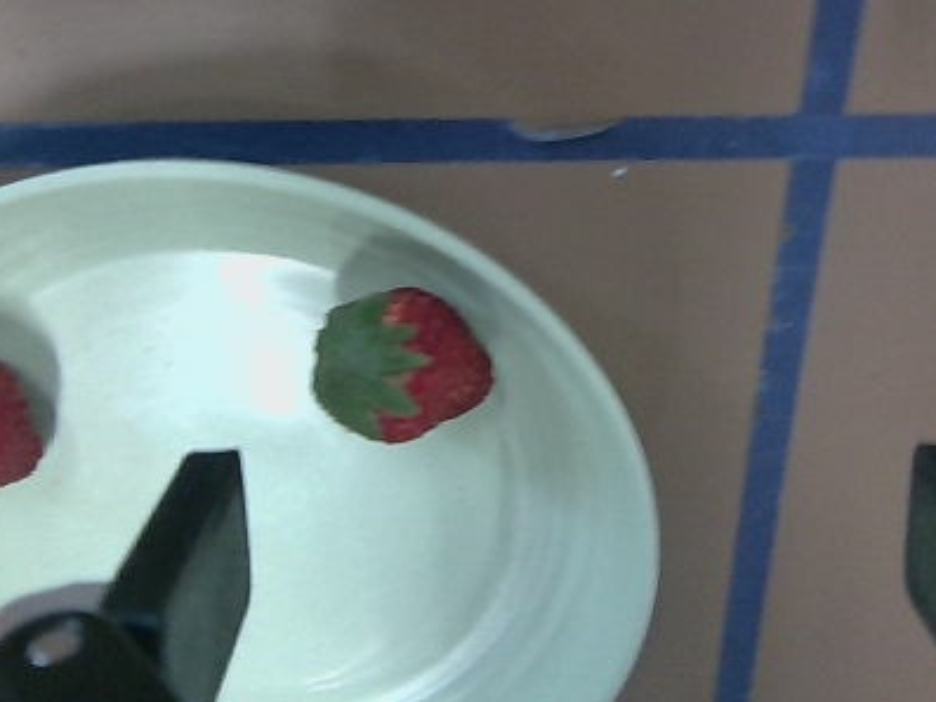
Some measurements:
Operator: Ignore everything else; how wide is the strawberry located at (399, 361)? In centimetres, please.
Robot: Roughly 3.2 cm.
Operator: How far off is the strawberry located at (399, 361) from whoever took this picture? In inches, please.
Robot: It's roughly 8.4 in from the lens.
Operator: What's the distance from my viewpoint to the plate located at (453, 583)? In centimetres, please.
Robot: About 26.7 cm.
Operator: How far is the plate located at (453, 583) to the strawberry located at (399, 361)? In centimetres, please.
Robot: Best guess: 8.2 cm.
